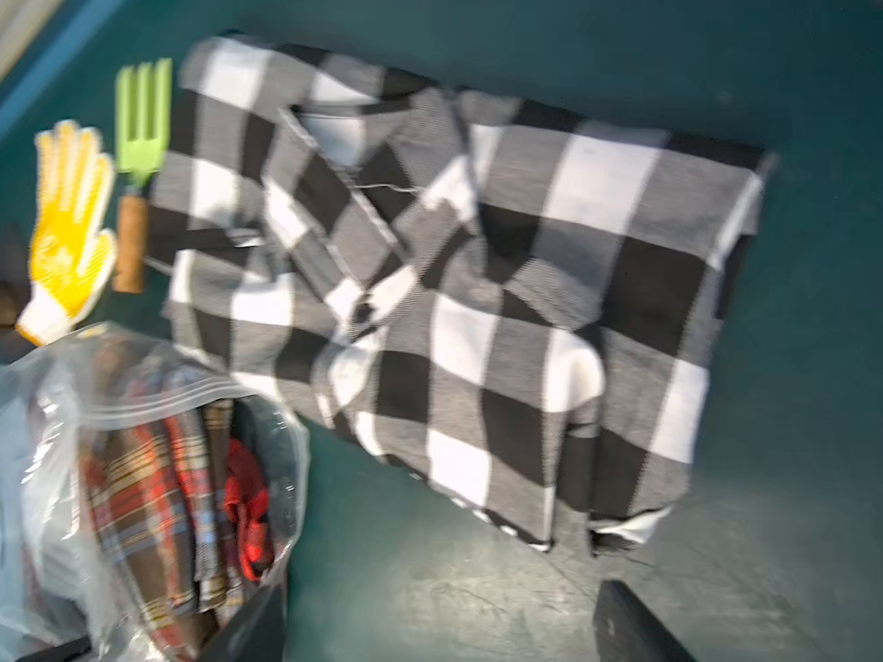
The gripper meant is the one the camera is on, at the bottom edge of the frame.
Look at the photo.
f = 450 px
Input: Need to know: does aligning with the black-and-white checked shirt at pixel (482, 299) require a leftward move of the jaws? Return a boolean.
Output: False
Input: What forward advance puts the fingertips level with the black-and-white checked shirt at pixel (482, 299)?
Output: 14.6cm forward.
